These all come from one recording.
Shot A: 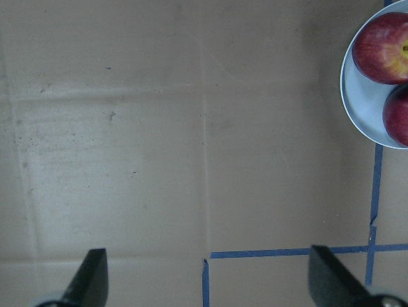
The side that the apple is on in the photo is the right.
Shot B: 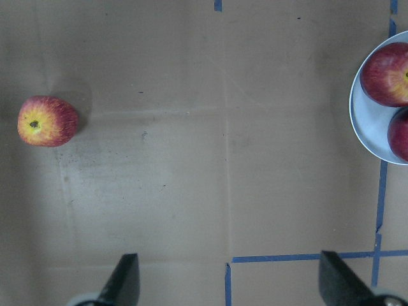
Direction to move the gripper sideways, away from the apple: right.
